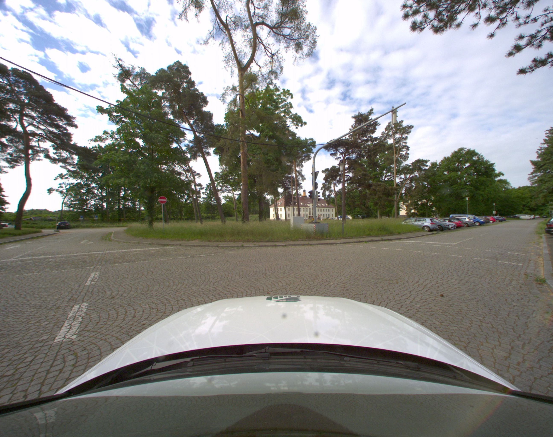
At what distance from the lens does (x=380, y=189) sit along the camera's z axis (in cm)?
2414

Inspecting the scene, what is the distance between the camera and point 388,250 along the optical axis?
30.9 ft

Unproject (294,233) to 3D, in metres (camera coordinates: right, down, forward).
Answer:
(1.02, 1.16, 14.67)

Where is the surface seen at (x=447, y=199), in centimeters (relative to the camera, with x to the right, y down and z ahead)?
(5730, -590, 7091)

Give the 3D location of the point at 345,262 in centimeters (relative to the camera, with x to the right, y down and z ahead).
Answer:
(219, 151, 693)

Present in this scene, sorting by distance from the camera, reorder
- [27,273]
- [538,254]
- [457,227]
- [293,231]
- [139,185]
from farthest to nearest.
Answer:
[457,227]
[139,185]
[293,231]
[538,254]
[27,273]

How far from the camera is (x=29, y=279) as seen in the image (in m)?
5.48

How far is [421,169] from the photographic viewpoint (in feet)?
206

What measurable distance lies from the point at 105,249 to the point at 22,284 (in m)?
7.57

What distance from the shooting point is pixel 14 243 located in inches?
623

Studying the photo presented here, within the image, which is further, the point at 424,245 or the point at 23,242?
the point at 23,242

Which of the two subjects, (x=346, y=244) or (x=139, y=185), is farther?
(x=139, y=185)

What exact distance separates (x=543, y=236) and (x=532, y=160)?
224ft

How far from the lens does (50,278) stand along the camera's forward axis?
555cm

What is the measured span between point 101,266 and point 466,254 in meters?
13.5

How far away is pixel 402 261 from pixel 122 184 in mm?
19981

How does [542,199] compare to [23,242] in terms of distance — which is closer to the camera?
[23,242]

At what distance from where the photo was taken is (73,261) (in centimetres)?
794

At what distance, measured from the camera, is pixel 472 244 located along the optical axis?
442 inches

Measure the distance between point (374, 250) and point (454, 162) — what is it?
296 ft

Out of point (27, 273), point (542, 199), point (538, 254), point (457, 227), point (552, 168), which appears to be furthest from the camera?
point (542, 199)

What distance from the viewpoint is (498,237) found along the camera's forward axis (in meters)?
14.9

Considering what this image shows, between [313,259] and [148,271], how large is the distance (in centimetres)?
540
